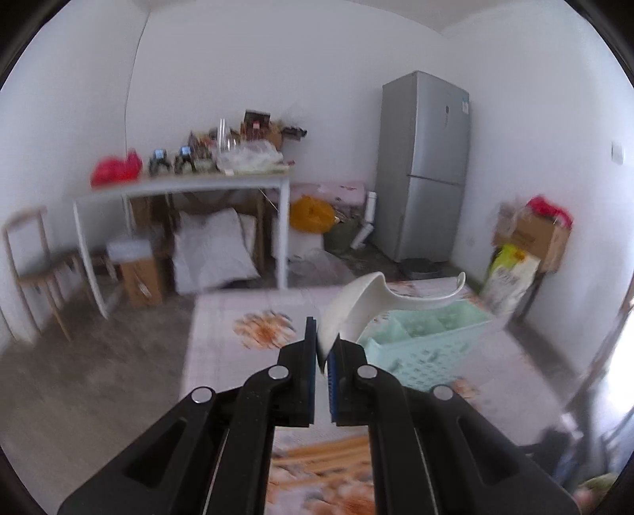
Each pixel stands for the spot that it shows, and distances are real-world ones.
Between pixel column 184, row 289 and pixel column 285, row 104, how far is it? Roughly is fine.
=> around 5 ft
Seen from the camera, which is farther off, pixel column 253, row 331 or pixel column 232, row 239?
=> pixel column 232, row 239
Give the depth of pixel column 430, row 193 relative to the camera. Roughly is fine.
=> around 6 ft
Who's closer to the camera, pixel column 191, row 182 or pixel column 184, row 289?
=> pixel column 191, row 182
